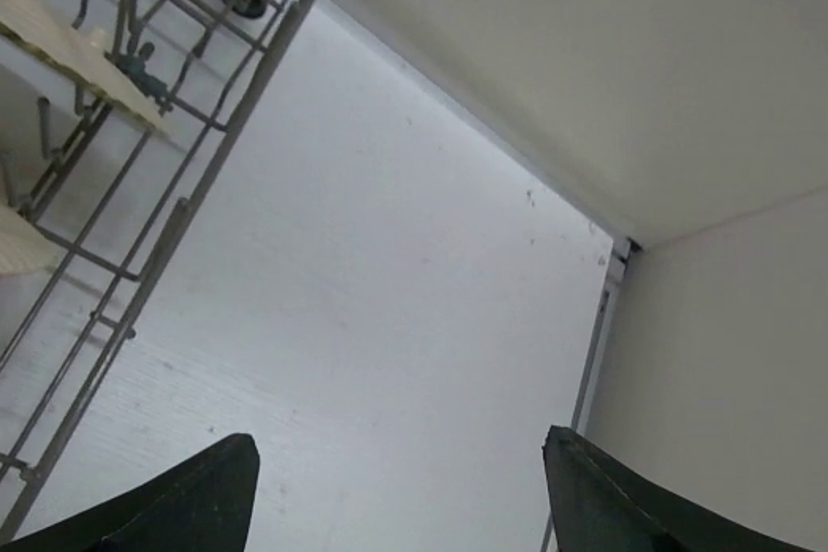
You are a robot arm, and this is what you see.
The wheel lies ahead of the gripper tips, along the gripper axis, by 36cm.
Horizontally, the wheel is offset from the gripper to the left.
